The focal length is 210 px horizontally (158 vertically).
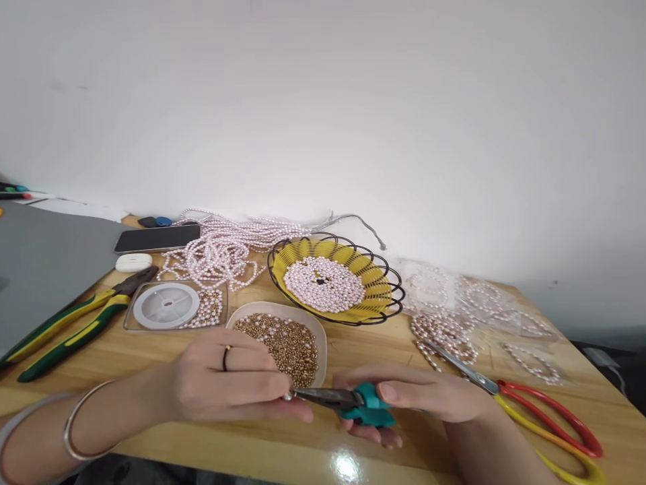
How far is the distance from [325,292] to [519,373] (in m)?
0.305

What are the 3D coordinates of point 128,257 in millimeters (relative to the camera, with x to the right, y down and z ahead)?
(-310, 34, 271)

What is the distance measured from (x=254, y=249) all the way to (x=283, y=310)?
165 mm

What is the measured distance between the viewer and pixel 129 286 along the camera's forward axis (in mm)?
240

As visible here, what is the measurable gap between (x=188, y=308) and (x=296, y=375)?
176mm

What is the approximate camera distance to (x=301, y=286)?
0.344 meters

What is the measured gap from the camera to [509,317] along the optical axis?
0.475 meters

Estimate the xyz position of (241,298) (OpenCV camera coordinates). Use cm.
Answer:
(-12.7, 11.9, 31.0)

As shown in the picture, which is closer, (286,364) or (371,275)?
(286,364)

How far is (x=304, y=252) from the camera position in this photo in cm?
41.2

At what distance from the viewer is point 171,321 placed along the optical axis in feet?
0.756

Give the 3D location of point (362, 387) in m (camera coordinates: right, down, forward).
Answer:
(0.030, 0.156, 0.184)

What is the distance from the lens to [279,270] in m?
0.338

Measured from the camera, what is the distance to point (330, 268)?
1.337ft

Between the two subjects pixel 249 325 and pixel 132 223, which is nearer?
pixel 249 325

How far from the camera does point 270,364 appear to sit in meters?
0.136

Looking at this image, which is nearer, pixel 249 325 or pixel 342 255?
pixel 249 325

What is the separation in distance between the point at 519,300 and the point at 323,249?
0.416m

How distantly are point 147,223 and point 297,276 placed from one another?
1.075 feet

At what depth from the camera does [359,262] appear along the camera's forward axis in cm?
42.8

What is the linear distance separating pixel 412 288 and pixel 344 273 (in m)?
0.125
